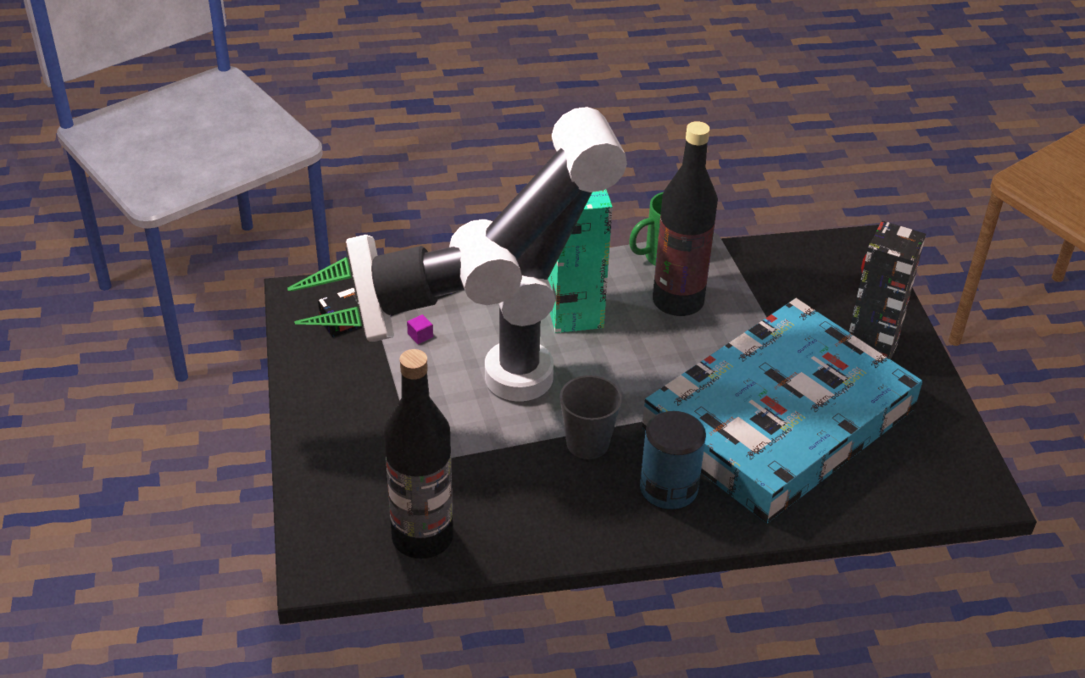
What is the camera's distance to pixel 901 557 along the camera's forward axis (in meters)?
2.91

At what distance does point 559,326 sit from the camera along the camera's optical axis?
6.781 ft

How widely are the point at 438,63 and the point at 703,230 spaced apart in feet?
7.66

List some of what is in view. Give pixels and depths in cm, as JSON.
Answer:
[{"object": "bottle", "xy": [686, 230], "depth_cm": 200.0}]

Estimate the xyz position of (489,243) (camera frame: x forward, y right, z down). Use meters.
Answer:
(1.742, -0.063, -0.114)

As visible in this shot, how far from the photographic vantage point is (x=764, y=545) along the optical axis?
180.4cm

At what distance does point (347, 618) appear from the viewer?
2.77 m

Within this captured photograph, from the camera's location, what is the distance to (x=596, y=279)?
2017mm

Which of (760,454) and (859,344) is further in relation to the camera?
(859,344)

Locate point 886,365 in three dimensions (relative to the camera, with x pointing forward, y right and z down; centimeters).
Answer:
(196.2, 46.2, 3.6)

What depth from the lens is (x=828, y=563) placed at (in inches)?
114.04

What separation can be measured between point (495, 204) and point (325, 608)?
209.9cm

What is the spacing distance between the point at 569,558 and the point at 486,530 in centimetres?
10.9

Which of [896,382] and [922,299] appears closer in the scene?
[896,382]

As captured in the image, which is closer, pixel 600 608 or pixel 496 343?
pixel 496 343

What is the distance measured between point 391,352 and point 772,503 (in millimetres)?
578

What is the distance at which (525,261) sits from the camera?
1839 millimetres

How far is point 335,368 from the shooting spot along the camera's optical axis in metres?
2.01
